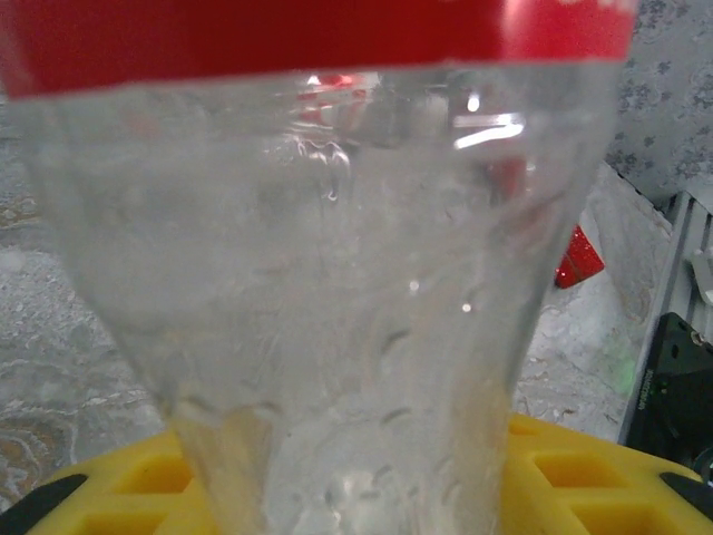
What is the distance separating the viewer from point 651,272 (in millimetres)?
444

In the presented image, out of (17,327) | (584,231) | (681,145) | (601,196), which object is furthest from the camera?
(681,145)

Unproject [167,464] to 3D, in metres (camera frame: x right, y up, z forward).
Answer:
(-0.032, -0.032, 0.070)

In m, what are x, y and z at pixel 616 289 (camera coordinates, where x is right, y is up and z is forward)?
(0.241, -0.020, 0.411)

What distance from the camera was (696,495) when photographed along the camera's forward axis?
5.7 cm

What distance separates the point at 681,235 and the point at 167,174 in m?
0.56

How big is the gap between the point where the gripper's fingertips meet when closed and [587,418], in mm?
305

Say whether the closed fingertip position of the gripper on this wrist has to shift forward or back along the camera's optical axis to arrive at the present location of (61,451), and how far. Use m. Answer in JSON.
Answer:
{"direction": "forward", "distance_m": 0.111}

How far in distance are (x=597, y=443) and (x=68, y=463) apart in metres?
0.23

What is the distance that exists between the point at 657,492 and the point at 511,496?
0.02 m

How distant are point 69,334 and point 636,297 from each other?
459 millimetres

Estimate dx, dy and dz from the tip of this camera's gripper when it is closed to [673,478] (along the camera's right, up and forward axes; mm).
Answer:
(42, 6, -32)

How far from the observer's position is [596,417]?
1.101 feet

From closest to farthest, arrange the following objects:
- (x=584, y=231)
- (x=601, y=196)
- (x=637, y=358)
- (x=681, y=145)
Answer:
(x=637, y=358) < (x=584, y=231) < (x=601, y=196) < (x=681, y=145)

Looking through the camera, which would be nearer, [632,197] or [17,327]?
[17,327]

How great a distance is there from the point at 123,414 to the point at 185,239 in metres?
0.12

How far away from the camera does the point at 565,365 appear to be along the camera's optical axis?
346 millimetres

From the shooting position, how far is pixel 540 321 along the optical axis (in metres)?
0.35

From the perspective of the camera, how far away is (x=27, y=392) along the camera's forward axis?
0.21 m

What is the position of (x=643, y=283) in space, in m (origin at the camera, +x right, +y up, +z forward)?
(0.280, -0.015, 0.431)

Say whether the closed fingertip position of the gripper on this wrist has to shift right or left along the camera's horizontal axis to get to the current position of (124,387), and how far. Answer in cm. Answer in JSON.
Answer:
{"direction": "left", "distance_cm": 12.5}

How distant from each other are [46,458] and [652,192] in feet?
2.20

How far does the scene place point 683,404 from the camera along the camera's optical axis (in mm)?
339

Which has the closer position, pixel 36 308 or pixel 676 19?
pixel 36 308

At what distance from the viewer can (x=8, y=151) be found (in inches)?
9.93

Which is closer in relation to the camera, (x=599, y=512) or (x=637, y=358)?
(x=599, y=512)

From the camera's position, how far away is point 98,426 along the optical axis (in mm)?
213
